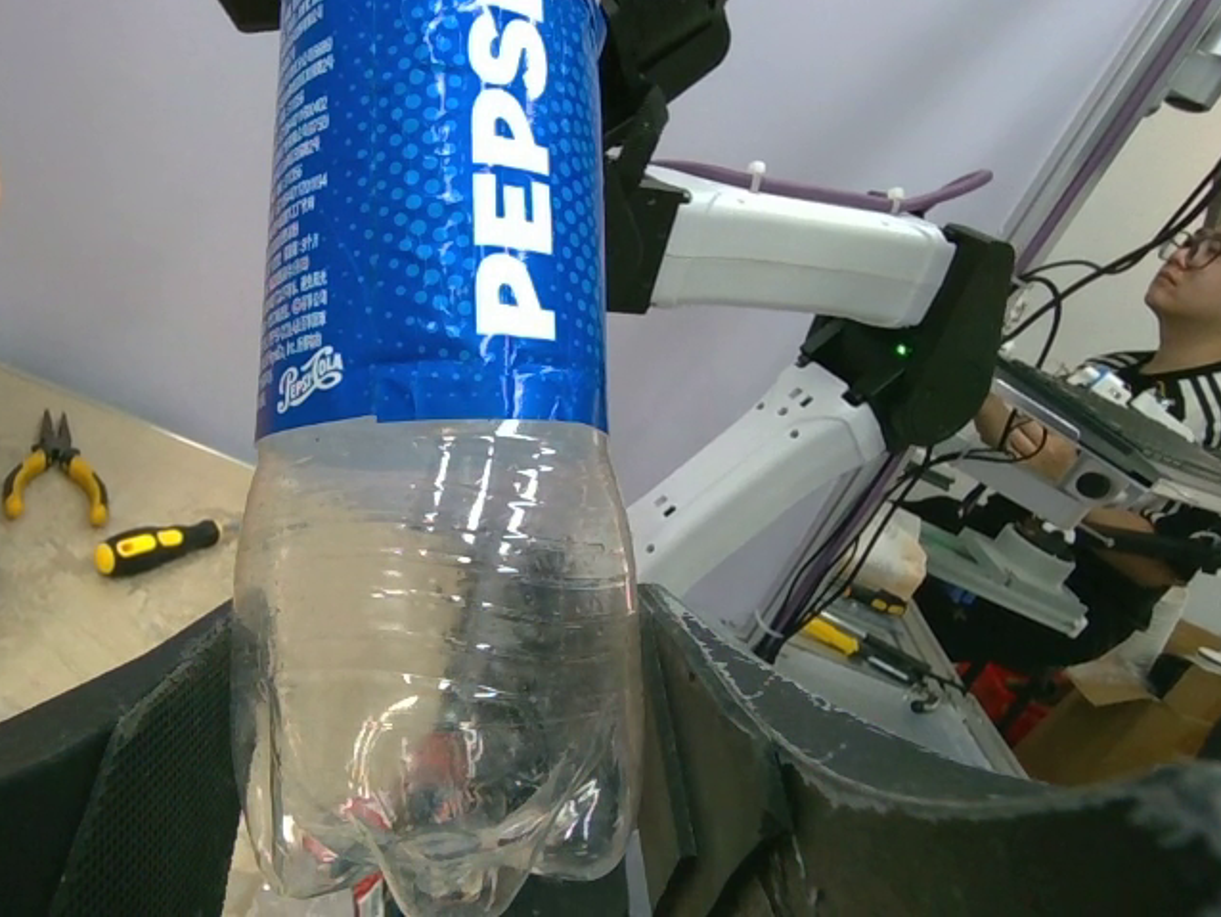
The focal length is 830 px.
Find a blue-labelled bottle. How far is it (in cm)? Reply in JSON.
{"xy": [439, 625], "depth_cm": 10.7}
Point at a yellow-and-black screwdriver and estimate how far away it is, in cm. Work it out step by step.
Pixel: (134, 552)
Edge pixels: (95, 564), (217, 524)
Apparent span = sqrt((217 - 95)^2 + (564 - 524)^2) = 128 px
True span ≈ 9.5 cm
Depth = focal length * true span / apparent span = 830 * 9.5 / 128 = 61.6 cm
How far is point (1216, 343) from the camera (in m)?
1.168
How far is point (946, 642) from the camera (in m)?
1.325
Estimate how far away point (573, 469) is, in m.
0.117
